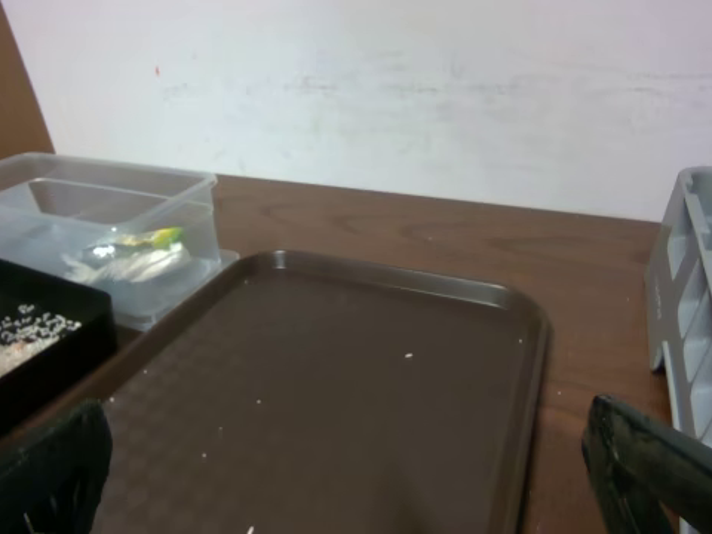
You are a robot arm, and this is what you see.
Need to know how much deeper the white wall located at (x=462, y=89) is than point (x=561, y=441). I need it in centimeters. 27 centimeters
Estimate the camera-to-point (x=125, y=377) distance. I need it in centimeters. 36 centimeters
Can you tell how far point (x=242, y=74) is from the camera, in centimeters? 68 centimeters
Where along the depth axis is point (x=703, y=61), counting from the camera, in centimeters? 46 centimeters
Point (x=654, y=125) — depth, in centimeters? 50 centimeters
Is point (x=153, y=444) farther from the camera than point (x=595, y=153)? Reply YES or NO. NO
